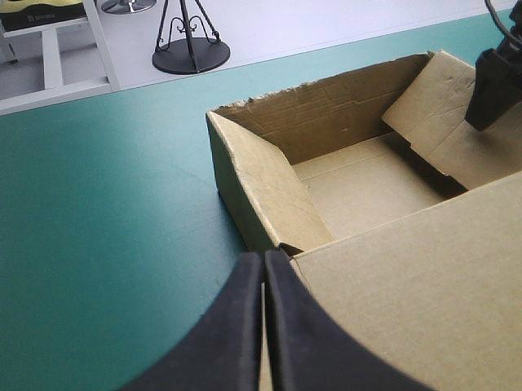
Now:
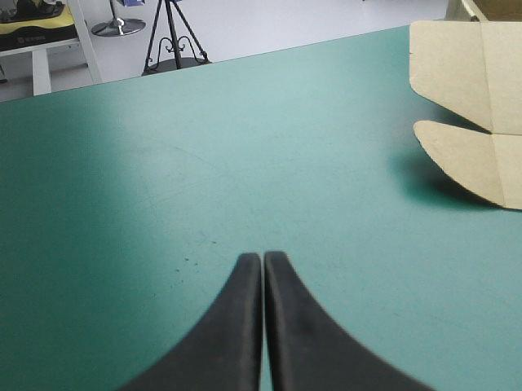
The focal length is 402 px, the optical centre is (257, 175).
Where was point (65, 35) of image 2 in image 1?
[74, 14]
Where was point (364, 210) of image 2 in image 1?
hidden
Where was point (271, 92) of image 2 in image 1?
hidden
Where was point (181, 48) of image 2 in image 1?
[193, 28]
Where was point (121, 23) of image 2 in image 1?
[131, 0]
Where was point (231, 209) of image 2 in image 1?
hidden
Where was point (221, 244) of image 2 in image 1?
hidden
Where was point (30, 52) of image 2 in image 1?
[40, 32]
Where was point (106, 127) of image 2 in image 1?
[117, 147]
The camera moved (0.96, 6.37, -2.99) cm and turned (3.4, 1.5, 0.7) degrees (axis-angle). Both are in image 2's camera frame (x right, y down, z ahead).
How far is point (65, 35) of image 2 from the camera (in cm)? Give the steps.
Same point in image 1: (74, 14)
Lens distortion: small
Corrected for the turn = (74, 14) rotated by (-3.4, -1.5, -0.7) degrees = (63, 42)
Shift in y = 42 - 35 = 7 px, too small to triangulate
Depth by eye ≈ 337.9 cm
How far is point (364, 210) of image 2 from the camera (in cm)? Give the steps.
Same point in image 1: hidden, so can't triangulate
Depth by eye ≈ 40.3 cm
